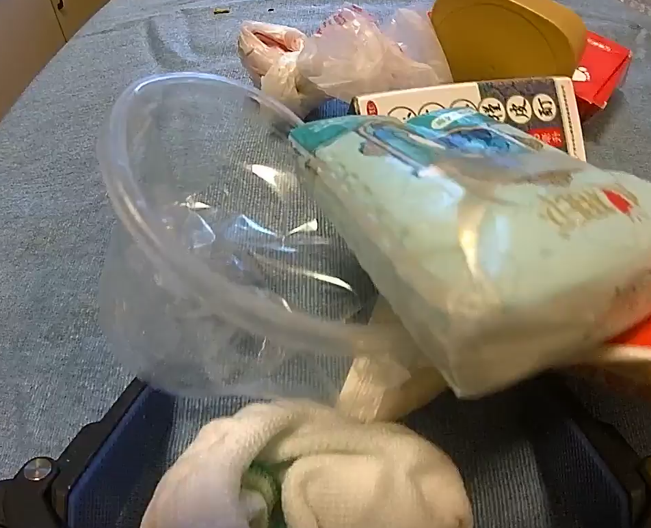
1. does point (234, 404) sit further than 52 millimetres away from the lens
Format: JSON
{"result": true}
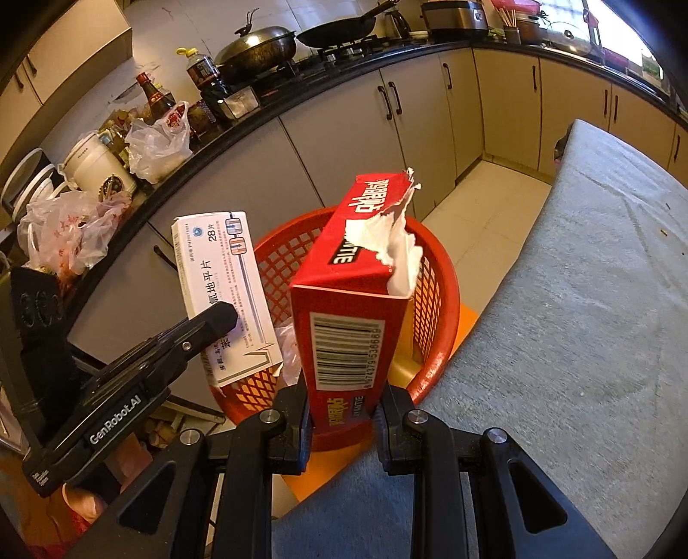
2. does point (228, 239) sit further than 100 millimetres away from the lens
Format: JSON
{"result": true}
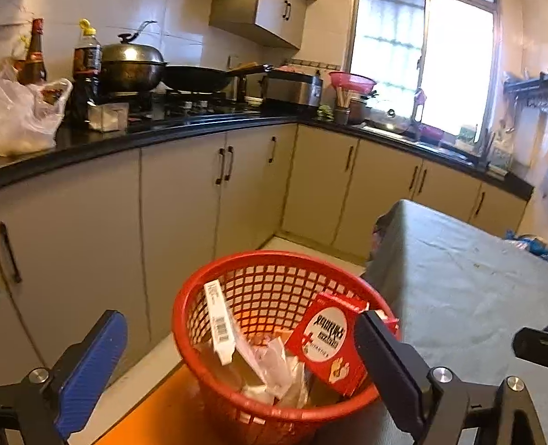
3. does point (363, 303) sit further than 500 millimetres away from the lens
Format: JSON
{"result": false}
